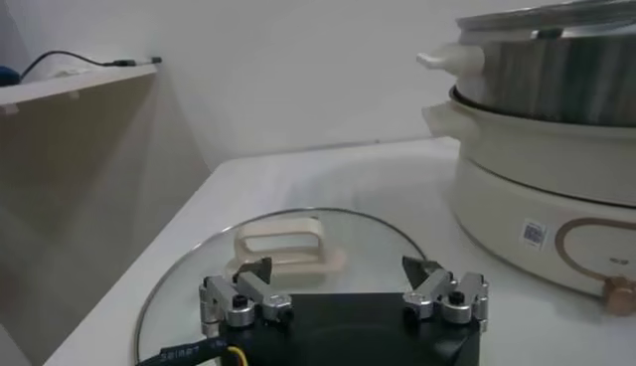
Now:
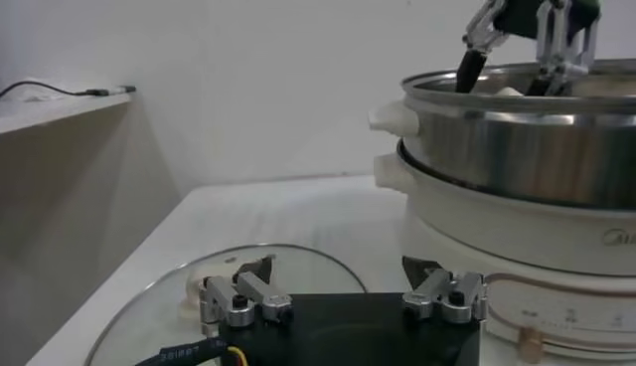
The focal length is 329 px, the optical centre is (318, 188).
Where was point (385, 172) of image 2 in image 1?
[439, 121]
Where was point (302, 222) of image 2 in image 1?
[339, 187]
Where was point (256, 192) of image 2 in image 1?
[287, 161]
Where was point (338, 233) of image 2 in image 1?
[378, 195]
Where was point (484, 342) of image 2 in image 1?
[556, 296]
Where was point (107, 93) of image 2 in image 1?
[134, 64]
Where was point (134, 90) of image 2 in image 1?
[160, 60]
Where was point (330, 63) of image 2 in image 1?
[361, 20]
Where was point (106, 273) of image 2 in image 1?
[141, 248]
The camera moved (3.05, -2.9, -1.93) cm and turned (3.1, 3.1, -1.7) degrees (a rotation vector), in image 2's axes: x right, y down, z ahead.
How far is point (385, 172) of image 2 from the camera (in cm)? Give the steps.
In image 1: (439, 121)
Lens distortion: small
With the camera's turn undone = (439, 121) rotated by (-3.1, -3.1, 1.7) degrees = (420, 144)
Shift in x = 420 - 385 = 35 px
Pixels from centre = 420 - 318 = 102 px
Depth = (focal length * move right - pixels from centre * move ahead) / shift = (329 * 3.05 - 102 * (-1.93)) / 35 = (1003.45 - (-196.86)) / 35 = 1200.31 / 35 = 34.3 cm
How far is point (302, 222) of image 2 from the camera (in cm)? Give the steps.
In image 1: (339, 187)
Lens distortion: small
With the camera's turn undone = (339, 187) rotated by (-3.1, -3.1, 1.7) degrees = (321, 205)
Shift in x = 321 - 302 = 19 px
Pixels from centre = 321 - 318 = 3 px
Depth = (focal length * move right - pixels from centre * move ahead) / shift = (329 * 3.05 - 3 * (-1.93)) / 19 = (1003.45 - (-5.79)) / 19 = 1009.24 / 19 = 53.1 cm
